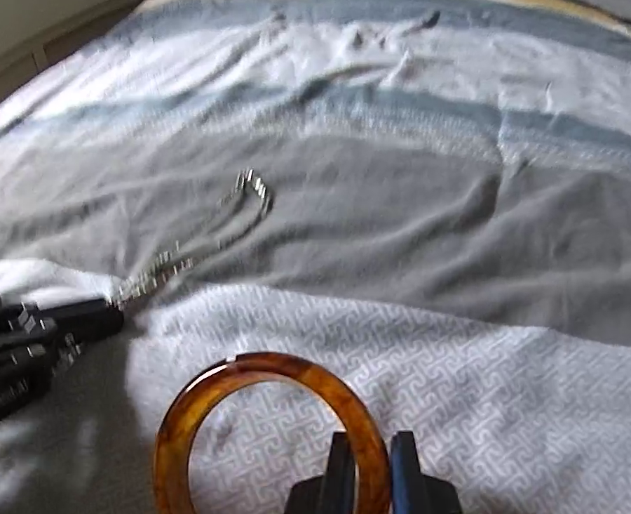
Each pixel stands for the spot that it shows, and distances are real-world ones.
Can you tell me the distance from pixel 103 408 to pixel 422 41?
54.9cm

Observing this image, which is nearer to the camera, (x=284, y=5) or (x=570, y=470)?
(x=570, y=470)

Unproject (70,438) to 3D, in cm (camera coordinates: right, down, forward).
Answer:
(-11.4, 7.5, 16.0)

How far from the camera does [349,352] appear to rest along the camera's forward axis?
0.575 feet

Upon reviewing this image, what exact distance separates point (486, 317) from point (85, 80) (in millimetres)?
733

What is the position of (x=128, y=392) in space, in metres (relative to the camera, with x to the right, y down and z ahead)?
(-0.086, 0.057, 0.174)

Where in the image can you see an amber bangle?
[212, 413]

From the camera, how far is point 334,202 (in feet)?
0.824

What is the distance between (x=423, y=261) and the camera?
0.208m

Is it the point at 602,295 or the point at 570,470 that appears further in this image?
the point at 602,295

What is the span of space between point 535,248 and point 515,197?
0.048m

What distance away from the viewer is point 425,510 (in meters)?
0.076

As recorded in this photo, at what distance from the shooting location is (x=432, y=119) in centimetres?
32.9

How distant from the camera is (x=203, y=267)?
224mm

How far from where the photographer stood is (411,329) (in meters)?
0.180

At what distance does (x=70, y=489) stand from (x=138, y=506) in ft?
0.123

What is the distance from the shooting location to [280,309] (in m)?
0.196
